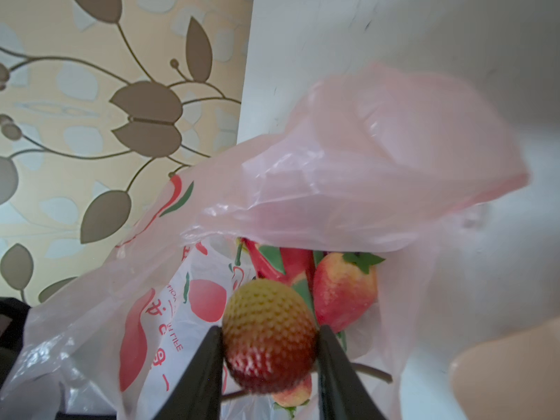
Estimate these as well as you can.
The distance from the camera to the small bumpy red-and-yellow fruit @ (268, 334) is 8cm.
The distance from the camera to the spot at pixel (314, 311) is 24cm.
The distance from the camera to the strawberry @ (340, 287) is 21cm.
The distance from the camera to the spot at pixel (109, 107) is 46cm.
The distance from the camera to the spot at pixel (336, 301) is 21cm.
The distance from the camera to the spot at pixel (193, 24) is 47cm.
